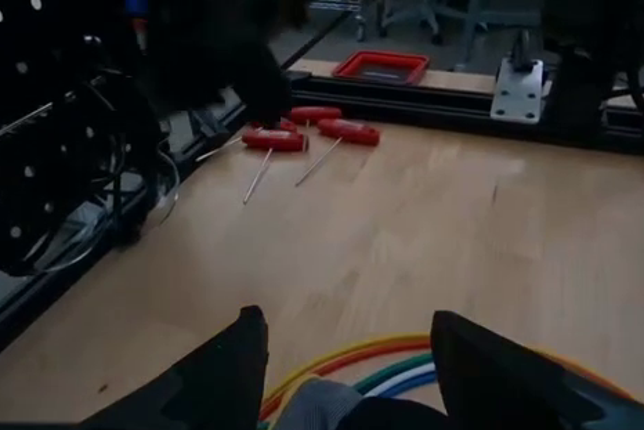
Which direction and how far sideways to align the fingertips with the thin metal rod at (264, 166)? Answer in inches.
Something like 2.2 inches left.
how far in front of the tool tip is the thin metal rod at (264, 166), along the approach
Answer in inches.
15.2 inches or so.
